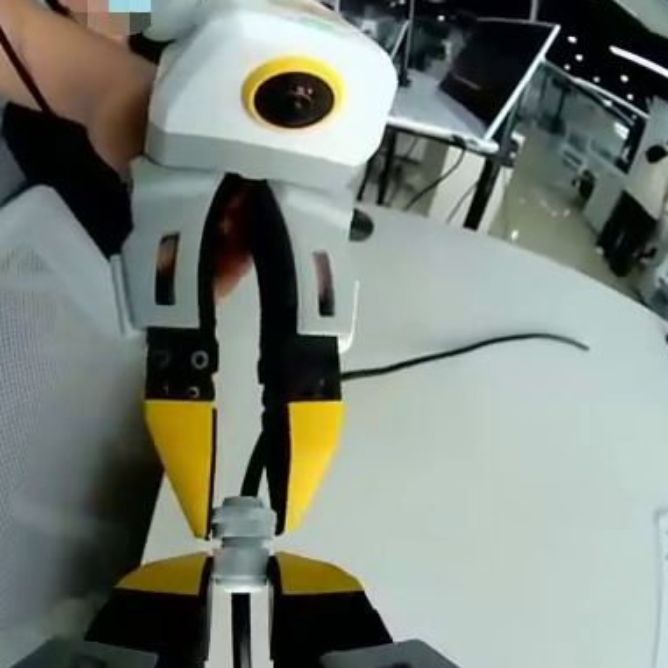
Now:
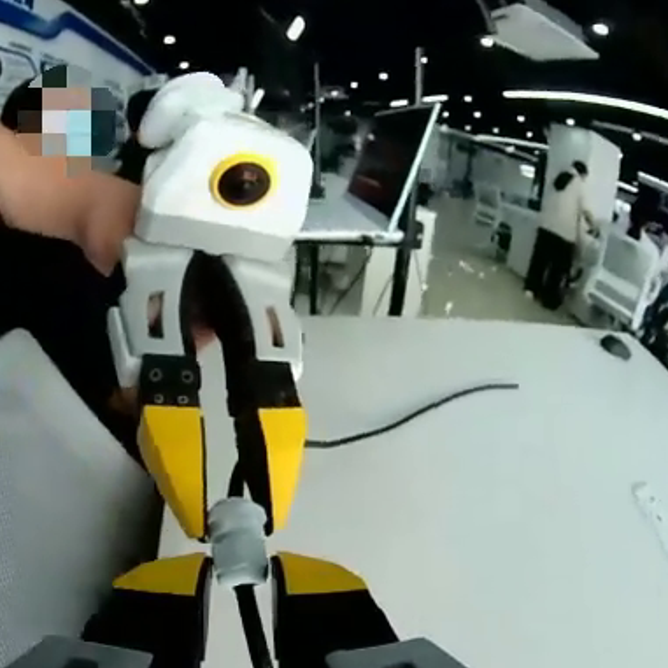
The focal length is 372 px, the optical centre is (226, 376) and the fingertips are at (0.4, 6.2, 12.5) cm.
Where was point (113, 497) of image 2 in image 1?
[132, 385]
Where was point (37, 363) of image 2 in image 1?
[59, 226]
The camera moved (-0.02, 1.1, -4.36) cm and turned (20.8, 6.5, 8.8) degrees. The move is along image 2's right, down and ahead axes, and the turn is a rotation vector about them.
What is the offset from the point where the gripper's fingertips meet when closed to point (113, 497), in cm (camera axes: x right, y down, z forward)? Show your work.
Match in image 1: (132, 385)
Lens distortion: too large to triangulate
Estimated depth ≈ 34.1 cm
Right of the camera ≈ -11.2 cm
Down from the camera ≈ 11.9 cm
Offset = (right, down, depth) - fingertips = (-11.2, 11.9, 34.1) - (0.4, 6.2, 12.5) = (-11.6, 5.7, 21.6) cm
Between the fingers? no
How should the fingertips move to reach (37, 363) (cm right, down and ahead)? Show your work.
Match in image 1: (59, 226)
Lens distortion: too large to triangulate
Estimated depth ≈ 30.4 cm
Right of the camera ≈ -17.1 cm
Down from the camera ≈ -1.1 cm
Offset = (right, down, depth) - fingertips = (-17.1, -1.1, 30.4) - (0.4, 6.2, 12.5) = (-17.5, -7.3, 17.9) cm
Between the fingers? no
